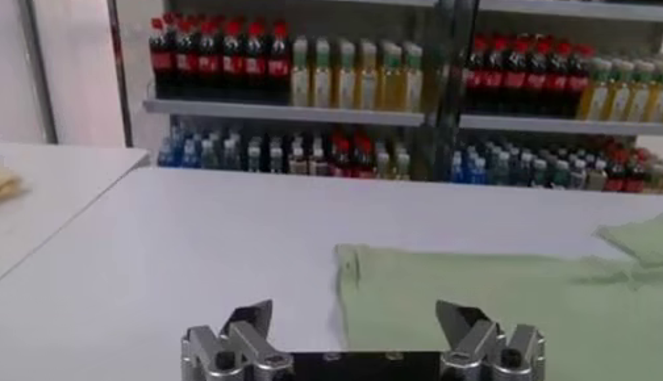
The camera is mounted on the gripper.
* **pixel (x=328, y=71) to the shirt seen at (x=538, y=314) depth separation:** 1.02 m
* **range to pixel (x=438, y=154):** 1.37 m
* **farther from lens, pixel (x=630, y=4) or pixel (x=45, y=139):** Pixel (x=45, y=139)
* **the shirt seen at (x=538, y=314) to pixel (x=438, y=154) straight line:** 1.04 m
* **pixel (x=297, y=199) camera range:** 0.55 m
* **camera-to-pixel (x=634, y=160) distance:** 1.53 m
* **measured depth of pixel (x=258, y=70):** 1.37 m
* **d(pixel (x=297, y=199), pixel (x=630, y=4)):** 1.37 m
